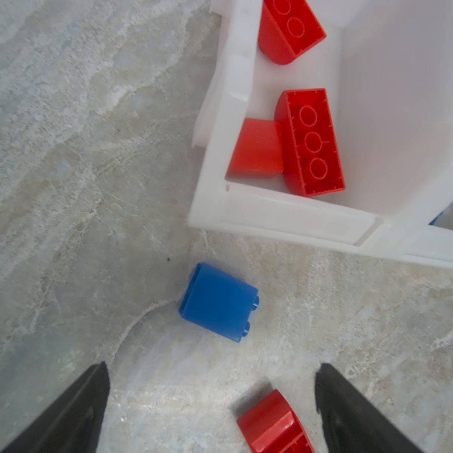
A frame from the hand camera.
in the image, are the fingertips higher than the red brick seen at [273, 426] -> Yes
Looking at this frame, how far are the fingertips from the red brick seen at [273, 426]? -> Approx. 8.2 centimetres
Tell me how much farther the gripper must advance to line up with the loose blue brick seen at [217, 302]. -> Approx. 4.9 centimetres
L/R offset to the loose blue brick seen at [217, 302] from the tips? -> Right: 0.3 centimetres
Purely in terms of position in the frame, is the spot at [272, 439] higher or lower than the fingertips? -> Lower
